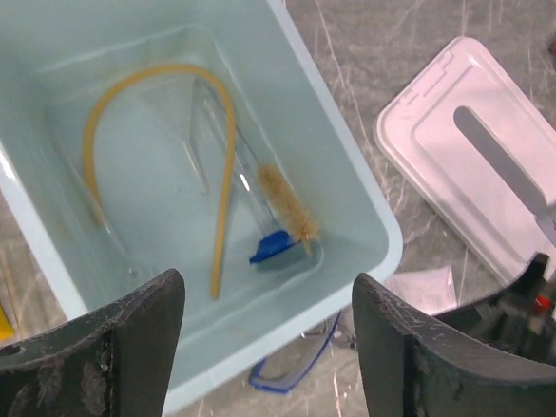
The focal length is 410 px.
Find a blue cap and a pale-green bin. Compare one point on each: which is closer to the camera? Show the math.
Blue cap: pixel (270, 248), depth ≈ 36.5 cm
Pale-green bin: pixel (358, 222), depth ≈ 31.2 cm
Compare the depths: 31.2 < 36.5
Answer: pale-green bin
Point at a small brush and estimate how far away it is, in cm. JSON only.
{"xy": [285, 202], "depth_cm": 36.5}
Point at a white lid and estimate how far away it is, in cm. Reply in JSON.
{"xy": [490, 180], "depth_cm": 49.0}
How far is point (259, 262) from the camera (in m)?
0.394
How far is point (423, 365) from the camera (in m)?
0.075
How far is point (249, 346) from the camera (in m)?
0.247
